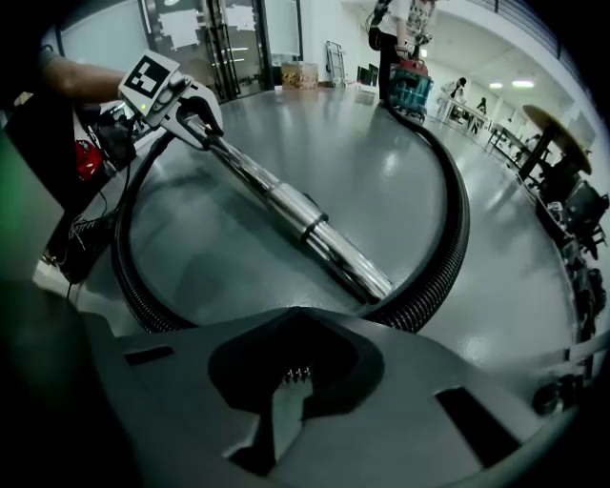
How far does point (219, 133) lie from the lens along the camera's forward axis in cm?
22.8

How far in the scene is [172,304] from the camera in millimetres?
134

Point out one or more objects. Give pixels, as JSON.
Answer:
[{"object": "hose", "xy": [447, 238]}, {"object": "person", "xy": [399, 25]}]
